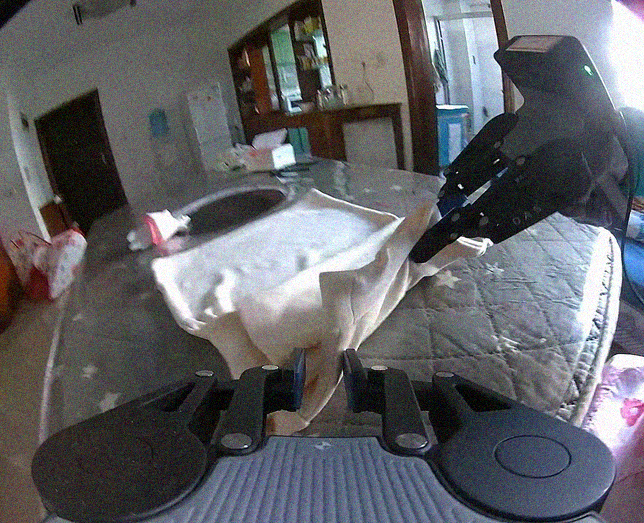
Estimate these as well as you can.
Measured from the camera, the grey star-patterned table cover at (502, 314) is 0.21 metres away.
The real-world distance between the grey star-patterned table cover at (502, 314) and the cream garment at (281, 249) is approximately 0.25 metres.
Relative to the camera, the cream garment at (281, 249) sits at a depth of 0.35 metres.
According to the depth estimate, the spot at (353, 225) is 0.38 metres from the camera.
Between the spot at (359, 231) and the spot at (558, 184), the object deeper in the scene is the spot at (359, 231).
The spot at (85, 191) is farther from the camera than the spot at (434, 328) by 2.92 metres.
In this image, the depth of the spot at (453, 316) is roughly 0.22 metres.
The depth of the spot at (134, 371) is 0.22 metres.
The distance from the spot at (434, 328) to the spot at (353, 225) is 0.20 metres.
